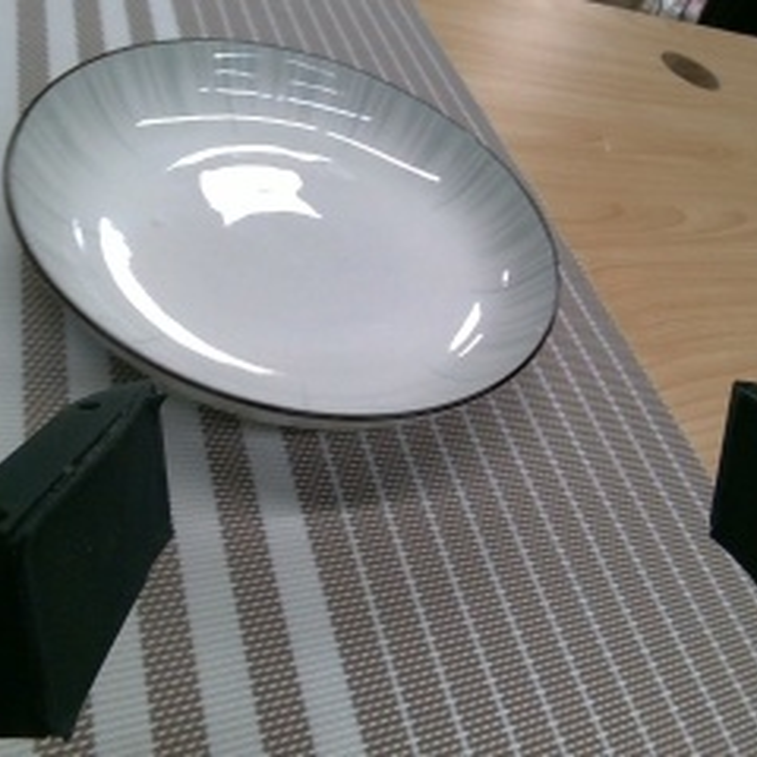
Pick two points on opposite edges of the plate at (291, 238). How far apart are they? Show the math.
Actual span ≈ 17.1 cm
Opposite edges: (10, 145), (546, 323)
Span in pixels = sqrt((546 - 10)^2 + (323 - 145)^2) = 565 px
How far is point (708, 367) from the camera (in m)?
0.287
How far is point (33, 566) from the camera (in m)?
0.062
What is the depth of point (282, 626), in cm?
16.8
